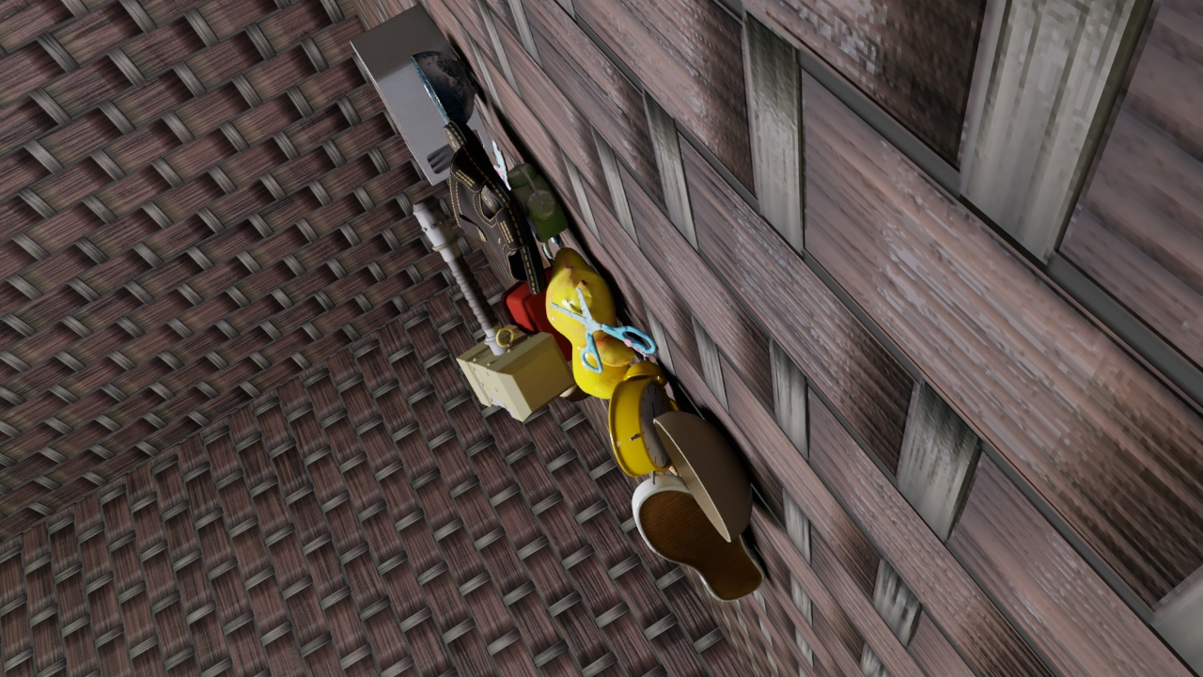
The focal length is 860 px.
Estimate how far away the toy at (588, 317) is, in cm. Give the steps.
Edges: (556, 252), (615, 387)
Actual span parallel to the image plane ~ 18.6 cm
Apparent span = sqrt((615 - 556)**2 + (387 - 252)**2) = 147 px
Distance from the camera = focal length * actual span / apparent span = 860 * 18.6 / 147 = 108.8 cm
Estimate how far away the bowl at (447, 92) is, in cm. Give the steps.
Edges: (429, 50), (467, 123)
Actual span parallel to the image plane ~ 11.1 cm
Apparent span = sqrt((467 - 429)**2 + (123 - 50)**2) = 82 px
Distance from the camera = focal length * actual span / apparent span = 860 * 11.1 / 82 = 116.4 cm
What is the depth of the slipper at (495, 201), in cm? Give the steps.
Edges: (443, 128), (545, 287)
Actual span parallel to the image plane ~ 24.0 cm
Apparent span = sqrt((545 - 443)**2 + (287 - 128)**2) = 189 px
Distance from the camera = focal length * actual span / apparent span = 860 * 24.0 / 189 = 109.2 cm
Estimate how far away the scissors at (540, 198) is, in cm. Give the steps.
Edges: (517, 164), (558, 241)
Actual span parallel to the image plane ~ 12.0 cm
Apparent span = sqrt((558 - 517)**2 + (241 - 164)**2) = 87 px
Distance from the camera = focal length * actual span / apparent span = 860 * 12.0 / 87 = 118.6 cm
